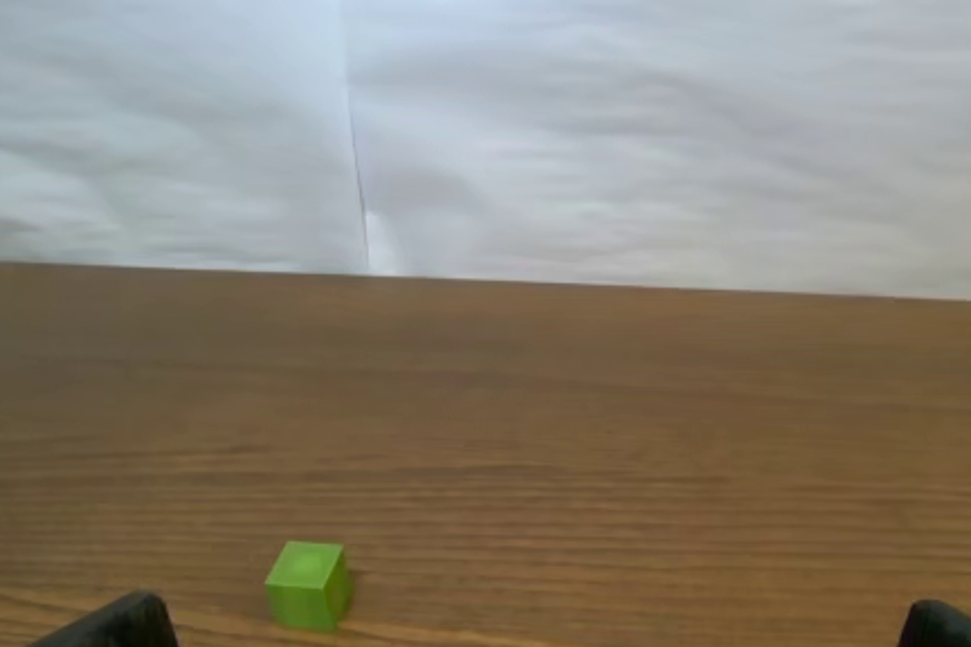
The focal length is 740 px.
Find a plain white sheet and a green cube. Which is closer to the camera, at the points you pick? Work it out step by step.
Plain white sheet: pixel (73, 131), depth ~ 62.9 cm
Green cube: pixel (306, 582), depth ~ 30.4 cm
Depths: 30.4 < 62.9
Closer to the camera: green cube
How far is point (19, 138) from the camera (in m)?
0.639
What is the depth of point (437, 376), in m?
0.508
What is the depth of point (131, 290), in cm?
64.4
